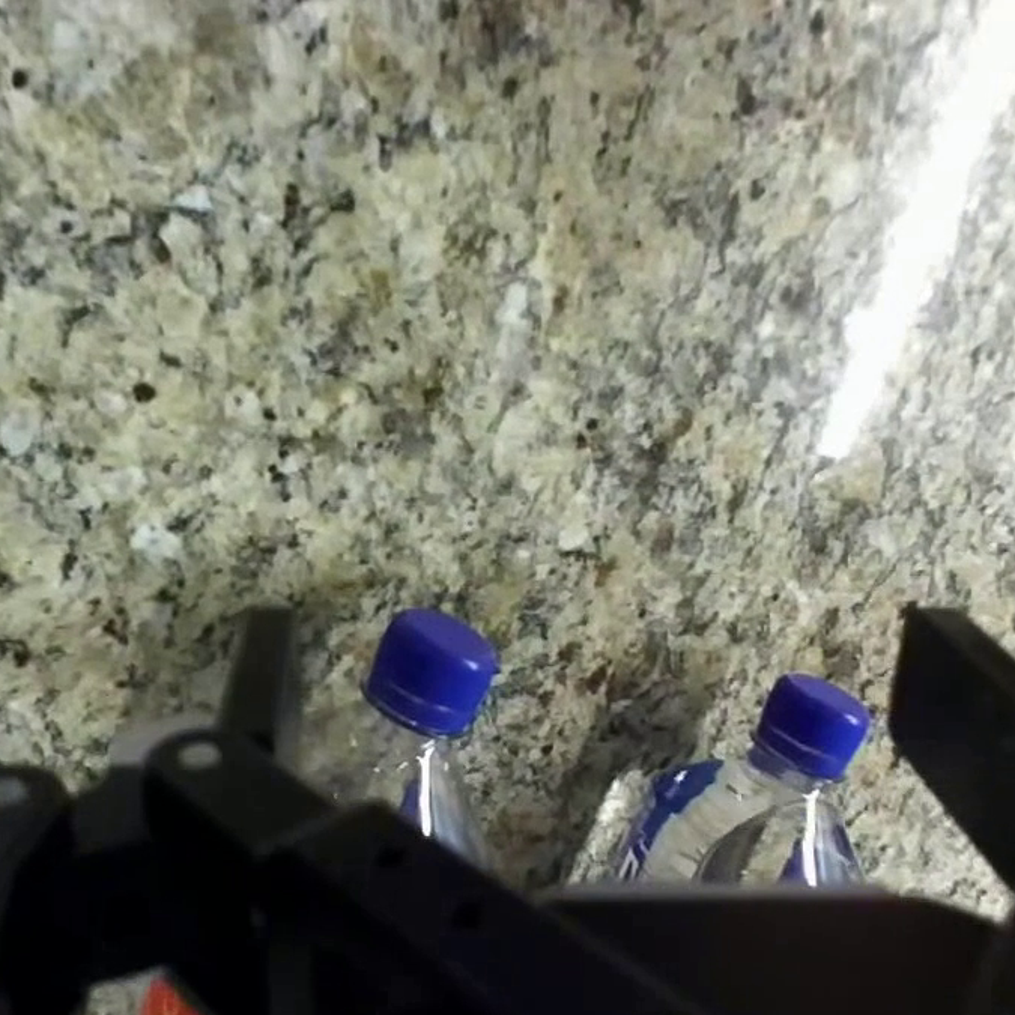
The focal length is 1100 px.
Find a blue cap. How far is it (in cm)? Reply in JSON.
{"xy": [433, 666], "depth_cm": 27.7}
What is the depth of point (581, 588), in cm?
33.8
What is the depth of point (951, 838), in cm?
44.7
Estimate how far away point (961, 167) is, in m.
0.320
